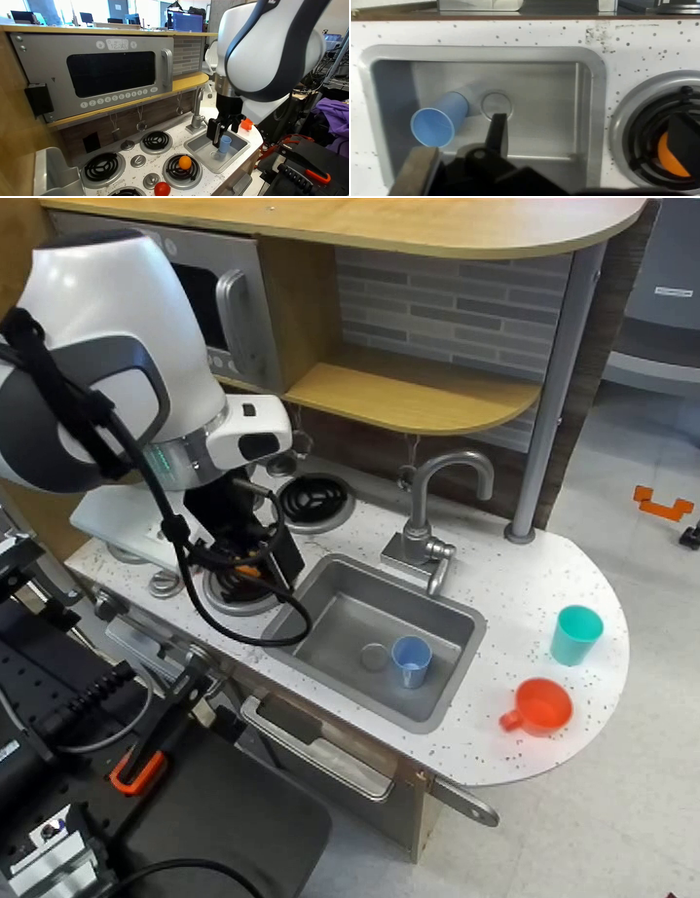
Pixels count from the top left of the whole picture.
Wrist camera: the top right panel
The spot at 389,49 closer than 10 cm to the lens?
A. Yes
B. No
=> B
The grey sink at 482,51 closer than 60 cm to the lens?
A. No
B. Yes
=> B
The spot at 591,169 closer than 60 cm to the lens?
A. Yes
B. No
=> A
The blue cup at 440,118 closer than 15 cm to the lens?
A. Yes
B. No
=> B
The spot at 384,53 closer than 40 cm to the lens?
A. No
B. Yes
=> B
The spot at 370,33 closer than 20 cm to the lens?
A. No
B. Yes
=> A
